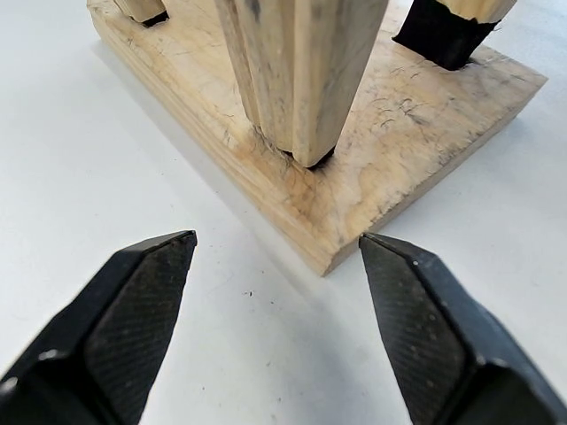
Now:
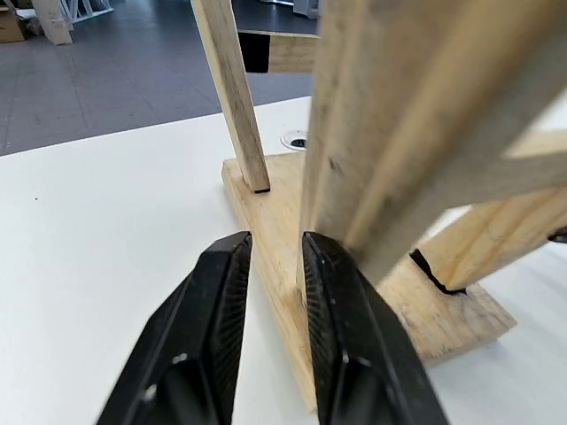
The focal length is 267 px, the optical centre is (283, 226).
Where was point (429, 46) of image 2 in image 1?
moved
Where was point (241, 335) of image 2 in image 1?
on the gripper
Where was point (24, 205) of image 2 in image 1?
out of view
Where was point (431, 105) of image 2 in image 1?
moved
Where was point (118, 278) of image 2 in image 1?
[76, 102]
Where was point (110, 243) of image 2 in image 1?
[55, 72]
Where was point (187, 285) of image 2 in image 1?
on the gripper
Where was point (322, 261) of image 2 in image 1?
on the gripper
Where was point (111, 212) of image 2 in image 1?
[47, 43]
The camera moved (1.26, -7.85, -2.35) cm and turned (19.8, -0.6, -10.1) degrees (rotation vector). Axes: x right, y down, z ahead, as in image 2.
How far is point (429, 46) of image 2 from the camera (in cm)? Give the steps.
In image 1: it moved, so can't triangulate
Depth ≈ 5.7 cm
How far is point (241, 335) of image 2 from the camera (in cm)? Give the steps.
In image 1: it moves with the camera, so can't triangulate
Depth ≈ 7.8 cm
